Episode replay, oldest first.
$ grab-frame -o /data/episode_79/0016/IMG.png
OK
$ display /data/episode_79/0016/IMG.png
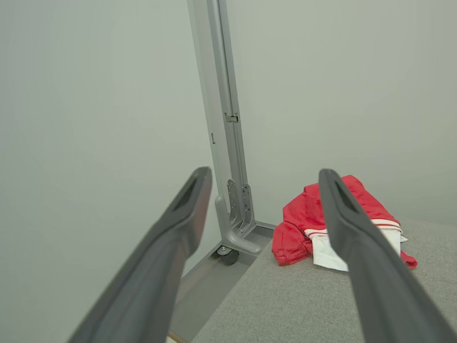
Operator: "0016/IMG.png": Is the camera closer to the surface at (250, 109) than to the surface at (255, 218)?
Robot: Yep.
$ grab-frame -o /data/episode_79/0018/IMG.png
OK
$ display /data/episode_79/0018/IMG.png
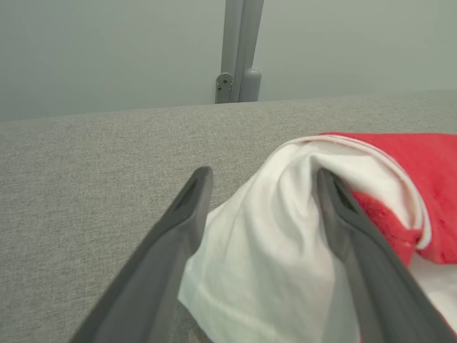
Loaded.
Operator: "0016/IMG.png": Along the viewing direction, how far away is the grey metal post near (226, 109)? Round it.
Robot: Close to 91 centimeters.
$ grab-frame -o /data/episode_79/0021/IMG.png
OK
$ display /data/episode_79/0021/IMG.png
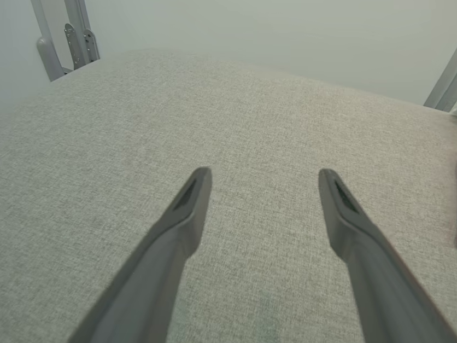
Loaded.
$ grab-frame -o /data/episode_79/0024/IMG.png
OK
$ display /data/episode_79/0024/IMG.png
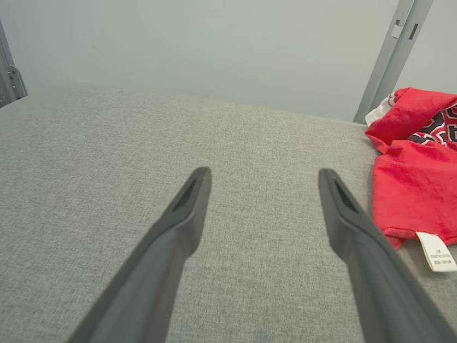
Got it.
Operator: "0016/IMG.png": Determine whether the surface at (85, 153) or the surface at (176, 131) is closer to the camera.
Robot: The nearer one is the surface at (85, 153).
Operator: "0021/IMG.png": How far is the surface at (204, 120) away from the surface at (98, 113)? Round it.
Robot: Somewhere around 11 centimeters.
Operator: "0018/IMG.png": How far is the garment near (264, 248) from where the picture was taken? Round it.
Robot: Close to 10 centimeters.
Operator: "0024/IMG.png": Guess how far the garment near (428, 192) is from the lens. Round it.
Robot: Roughly 24 centimeters.
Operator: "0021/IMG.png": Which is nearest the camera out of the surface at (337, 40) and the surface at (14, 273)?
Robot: Closer: the surface at (14, 273)
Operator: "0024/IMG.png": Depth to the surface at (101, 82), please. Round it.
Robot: It's roughly 75 centimeters from the lens.
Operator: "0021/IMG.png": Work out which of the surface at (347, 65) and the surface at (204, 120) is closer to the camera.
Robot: Pretty sure it's the surface at (204, 120).
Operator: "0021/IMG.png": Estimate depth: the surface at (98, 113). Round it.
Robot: That's 28 centimeters.
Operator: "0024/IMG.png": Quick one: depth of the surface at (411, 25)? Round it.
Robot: That's 56 centimeters.
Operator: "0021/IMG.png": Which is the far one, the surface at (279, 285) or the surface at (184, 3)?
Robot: Looks like the surface at (184, 3).
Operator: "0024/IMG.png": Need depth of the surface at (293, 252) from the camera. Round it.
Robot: Estimated at 21 centimeters.
